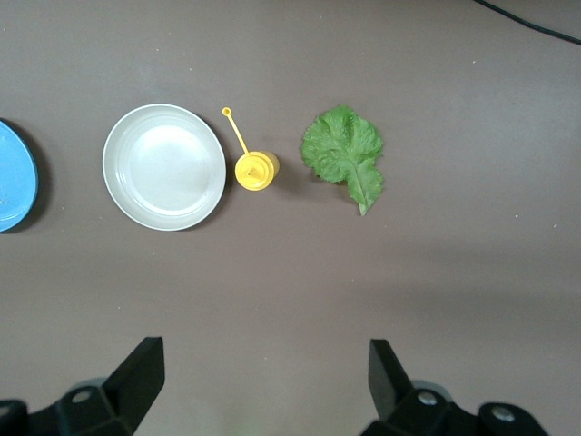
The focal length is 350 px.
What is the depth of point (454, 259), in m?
0.58
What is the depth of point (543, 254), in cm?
57.1
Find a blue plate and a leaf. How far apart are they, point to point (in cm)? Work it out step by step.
Blue plate: at (19, 177), depth: about 57.4 cm
Leaf: at (341, 147), depth: about 54.2 cm
Gap across the image: about 52.8 cm
Depth gap = 57.4 - 54.2 = 3.2 cm
Straight-line distance = sqrt(gap across the image^2 + depth gap^2) = sqrt(52.8^2 + 3.2^2) = 52.9 cm
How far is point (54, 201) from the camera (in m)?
0.59
